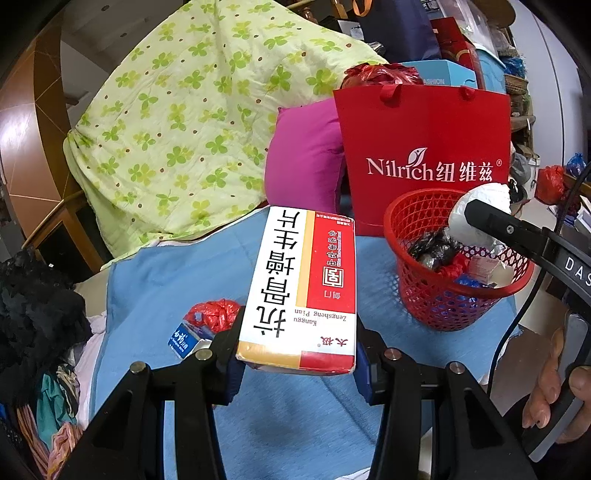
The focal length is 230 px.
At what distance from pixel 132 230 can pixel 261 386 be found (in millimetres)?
1046

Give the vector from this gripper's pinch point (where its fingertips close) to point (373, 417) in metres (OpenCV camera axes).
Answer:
(0.098, 0.172, 0.087)

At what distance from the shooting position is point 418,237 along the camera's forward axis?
0.375 m

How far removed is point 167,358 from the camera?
1.220 feet

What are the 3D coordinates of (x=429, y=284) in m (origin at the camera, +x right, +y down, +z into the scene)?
(0.156, 0.037, 0.230)

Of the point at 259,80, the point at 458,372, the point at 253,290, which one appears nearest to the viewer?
the point at 458,372

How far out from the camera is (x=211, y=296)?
1.640ft

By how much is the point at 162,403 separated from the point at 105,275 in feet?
3.124

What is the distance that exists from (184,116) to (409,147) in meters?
0.998

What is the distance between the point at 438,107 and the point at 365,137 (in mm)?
151

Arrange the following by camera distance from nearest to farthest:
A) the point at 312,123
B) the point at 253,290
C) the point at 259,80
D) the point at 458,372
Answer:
the point at 458,372 < the point at 253,290 < the point at 312,123 < the point at 259,80

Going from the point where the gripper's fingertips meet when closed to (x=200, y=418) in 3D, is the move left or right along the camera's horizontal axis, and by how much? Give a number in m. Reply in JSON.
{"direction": "left", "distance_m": 0.027}

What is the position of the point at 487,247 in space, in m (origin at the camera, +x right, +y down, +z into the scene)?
(0.137, -0.004, 0.119)

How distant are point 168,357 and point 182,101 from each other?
1.058m

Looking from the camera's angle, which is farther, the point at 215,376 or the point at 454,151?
the point at 454,151

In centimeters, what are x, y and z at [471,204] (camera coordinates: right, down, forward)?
(12.4, -3.4, 12.1)

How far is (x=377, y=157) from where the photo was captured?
372mm

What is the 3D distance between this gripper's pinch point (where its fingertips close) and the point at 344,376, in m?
0.207

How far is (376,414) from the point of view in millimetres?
220

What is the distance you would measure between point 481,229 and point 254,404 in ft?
1.089

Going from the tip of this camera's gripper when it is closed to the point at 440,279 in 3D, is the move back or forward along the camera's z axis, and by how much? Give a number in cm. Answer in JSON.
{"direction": "forward", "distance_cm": 7.1}

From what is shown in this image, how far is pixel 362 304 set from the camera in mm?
366

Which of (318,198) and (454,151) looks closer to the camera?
(454,151)

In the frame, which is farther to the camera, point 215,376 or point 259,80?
point 259,80

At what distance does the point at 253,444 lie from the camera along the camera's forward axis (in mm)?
213

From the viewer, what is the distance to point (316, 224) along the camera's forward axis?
118mm

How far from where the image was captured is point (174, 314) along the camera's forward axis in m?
0.482
